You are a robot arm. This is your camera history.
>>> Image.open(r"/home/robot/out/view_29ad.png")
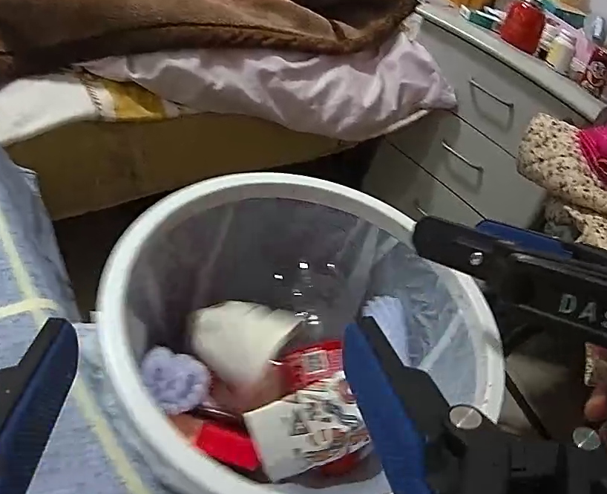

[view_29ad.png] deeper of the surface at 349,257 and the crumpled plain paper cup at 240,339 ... The surface at 349,257.
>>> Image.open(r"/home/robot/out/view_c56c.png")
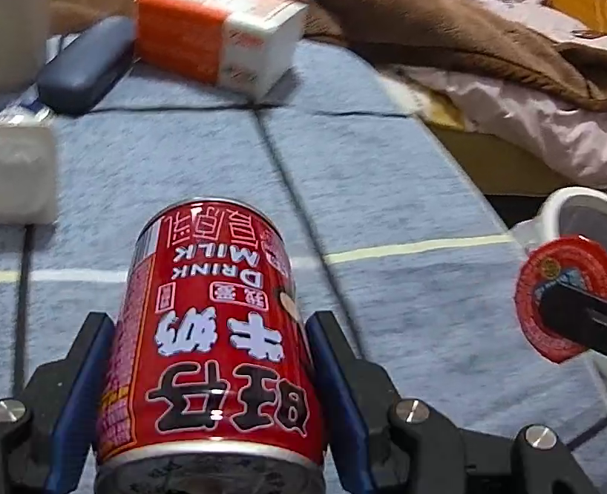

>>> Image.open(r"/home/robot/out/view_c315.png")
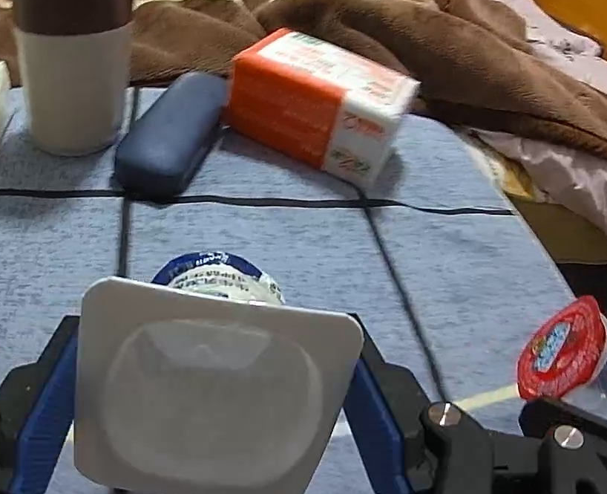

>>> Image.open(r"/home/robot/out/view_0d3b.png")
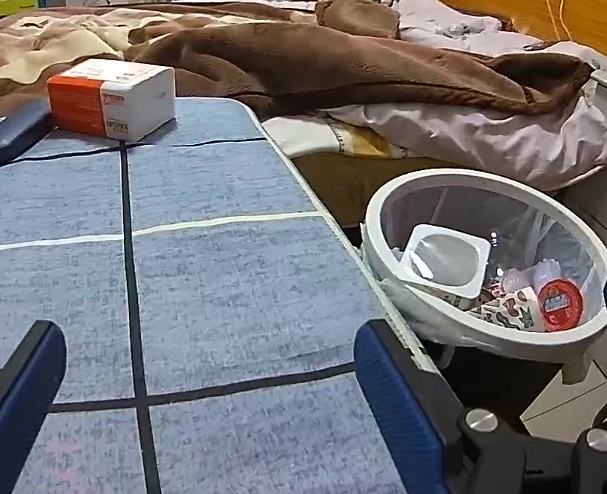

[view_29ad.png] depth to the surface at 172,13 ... 574 millimeters.
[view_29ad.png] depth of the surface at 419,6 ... 772 millimeters.
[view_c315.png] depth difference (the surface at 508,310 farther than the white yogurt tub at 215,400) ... 183 millimeters.
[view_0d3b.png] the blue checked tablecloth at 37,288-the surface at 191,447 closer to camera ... The surface at 191,447.
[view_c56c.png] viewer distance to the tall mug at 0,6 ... 249 millimeters.
